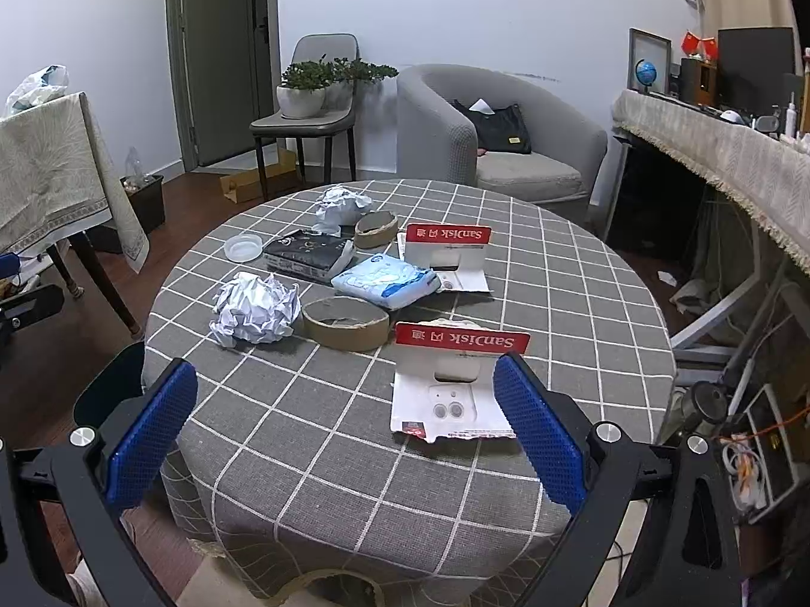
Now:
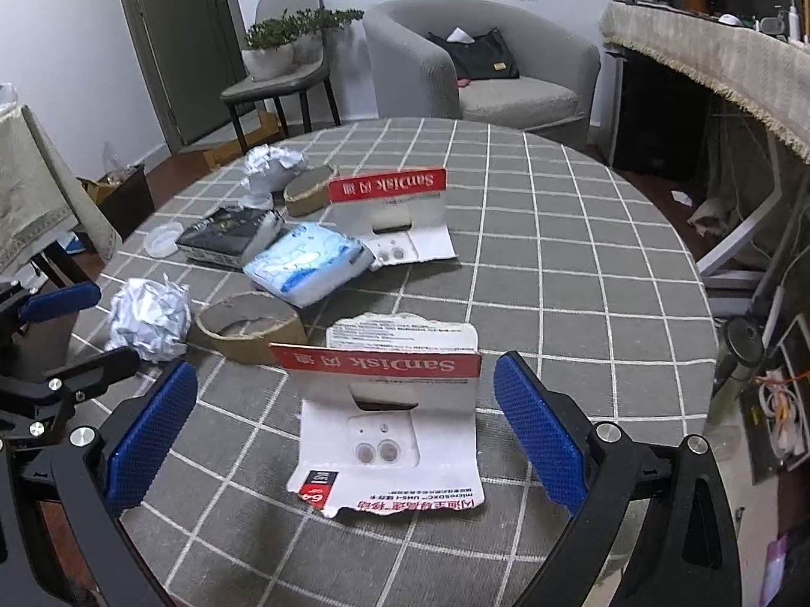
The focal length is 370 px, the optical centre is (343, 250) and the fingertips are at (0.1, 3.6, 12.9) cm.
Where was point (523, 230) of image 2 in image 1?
[537, 281]
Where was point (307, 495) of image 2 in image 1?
[410, 432]
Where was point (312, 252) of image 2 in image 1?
[393, 274]
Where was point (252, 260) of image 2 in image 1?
[338, 275]
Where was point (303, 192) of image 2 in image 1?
[372, 229]
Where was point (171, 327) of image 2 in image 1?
[286, 313]
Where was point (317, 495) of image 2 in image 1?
[418, 431]
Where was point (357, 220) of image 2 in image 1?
[421, 257]
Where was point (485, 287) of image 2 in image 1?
[511, 315]
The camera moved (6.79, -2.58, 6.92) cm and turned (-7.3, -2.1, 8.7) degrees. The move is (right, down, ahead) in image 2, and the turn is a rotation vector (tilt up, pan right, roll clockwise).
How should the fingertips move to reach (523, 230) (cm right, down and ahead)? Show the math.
Same point in image 1: (537, 281)
Lens distortion: too large to triangulate
Depth: about 23.6 cm
Right of the camera: about 12.6 cm
Down from the camera: about -1.4 cm
From the fingertips = (right, down, depth) - fingertips = (12.6, -1.4, 23.6) - (0.1, 3.6, 12.9) = (12.5, -5.0, 10.7) cm
Between the fingers? no
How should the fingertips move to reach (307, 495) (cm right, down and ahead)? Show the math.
Same point in image 1: (410, 432)
Lens distortion: too large to triangulate
Depth: about 11.5 cm
Right of the camera: about -1.4 cm
Down from the camera: about 9.1 cm
From the fingertips = (right, down, depth) - fingertips = (-1.4, 9.1, 11.5) - (0.1, 3.6, 12.9) = (-1.5, 5.5, -1.4) cm
Between the fingers? no
